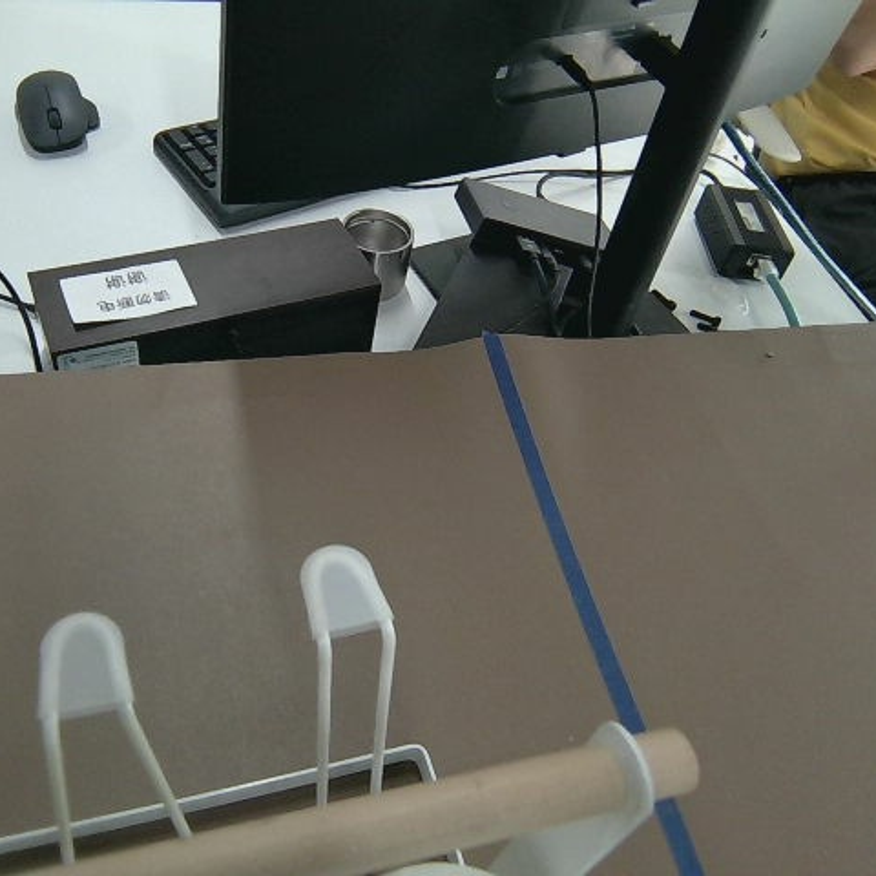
In the real world, how long is the label located at [135, 291] in meters? Tell me briefly.
I'd guess 0.079 m.
Could you figure out which of the pale wooden dowel and the black box located at [291, 291] is farther away? Tell me briefly.
The black box lies farther out.
